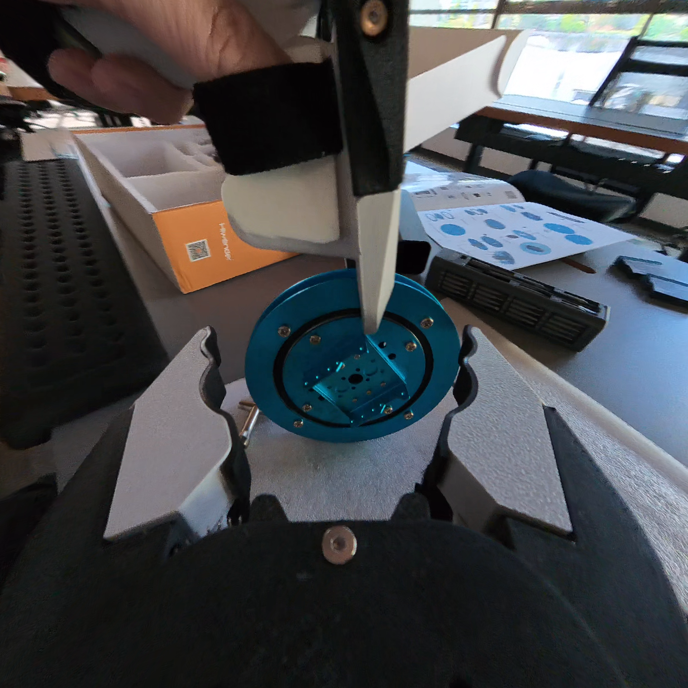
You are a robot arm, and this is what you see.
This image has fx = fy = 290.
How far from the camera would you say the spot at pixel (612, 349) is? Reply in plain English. Close to 11.4in.
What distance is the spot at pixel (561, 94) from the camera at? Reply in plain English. Somewhere near 102.0in.
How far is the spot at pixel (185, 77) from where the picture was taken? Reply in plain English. That's 3.6in.
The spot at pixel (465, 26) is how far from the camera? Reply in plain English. It's 116.0in away.
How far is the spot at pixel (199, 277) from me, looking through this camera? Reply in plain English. The spot at pixel (199, 277) sits about 11.9in away.
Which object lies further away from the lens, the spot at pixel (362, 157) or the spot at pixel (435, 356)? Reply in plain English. The more distant is the spot at pixel (435, 356).
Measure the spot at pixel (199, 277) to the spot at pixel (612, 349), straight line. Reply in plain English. They're about 16.9in apart.
